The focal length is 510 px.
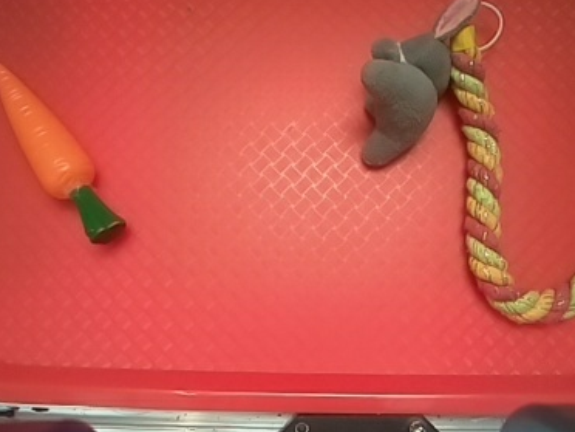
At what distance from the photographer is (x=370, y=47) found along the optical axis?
30.3cm

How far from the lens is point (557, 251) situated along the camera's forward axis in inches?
11.14

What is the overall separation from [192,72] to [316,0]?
8.3 centimetres

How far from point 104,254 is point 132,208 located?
0.03m

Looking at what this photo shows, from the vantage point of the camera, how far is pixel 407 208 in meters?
0.29

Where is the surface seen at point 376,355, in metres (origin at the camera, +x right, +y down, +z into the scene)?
(0.049, 0.076, 0.275)

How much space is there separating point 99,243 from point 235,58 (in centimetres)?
13.2

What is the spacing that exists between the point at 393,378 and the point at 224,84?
0.625 ft

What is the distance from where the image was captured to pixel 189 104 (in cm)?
29.9

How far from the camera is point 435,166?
29.2cm

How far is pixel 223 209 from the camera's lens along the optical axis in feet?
0.95

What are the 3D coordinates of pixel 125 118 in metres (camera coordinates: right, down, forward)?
(-0.093, -0.056, 0.298)

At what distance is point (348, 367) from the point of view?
274mm

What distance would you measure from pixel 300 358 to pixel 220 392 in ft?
0.16

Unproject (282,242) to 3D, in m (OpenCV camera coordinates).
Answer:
(-0.003, 0.014, 0.286)

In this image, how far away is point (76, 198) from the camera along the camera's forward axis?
0.27 metres

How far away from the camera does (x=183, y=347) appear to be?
27.6cm

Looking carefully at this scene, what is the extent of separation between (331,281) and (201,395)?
9.3cm
